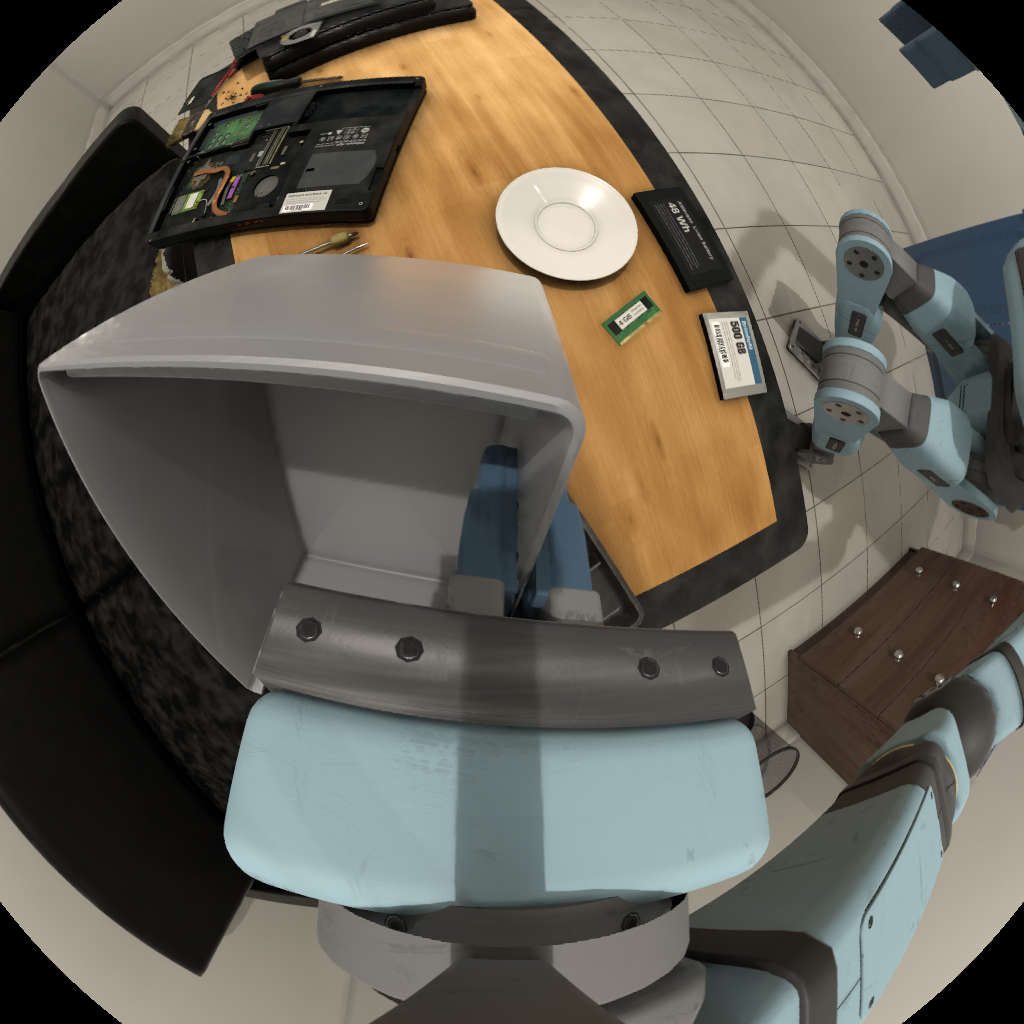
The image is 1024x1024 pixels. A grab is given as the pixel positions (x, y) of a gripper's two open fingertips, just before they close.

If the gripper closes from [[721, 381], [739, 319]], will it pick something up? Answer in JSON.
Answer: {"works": false, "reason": "too_narrow"}

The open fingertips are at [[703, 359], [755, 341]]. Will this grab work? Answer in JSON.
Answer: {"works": true}

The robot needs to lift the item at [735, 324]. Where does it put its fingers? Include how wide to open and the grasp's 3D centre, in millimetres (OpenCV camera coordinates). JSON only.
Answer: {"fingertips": [[703, 359], [760, 354]], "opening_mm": 89, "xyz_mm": [252, -176, 367]}

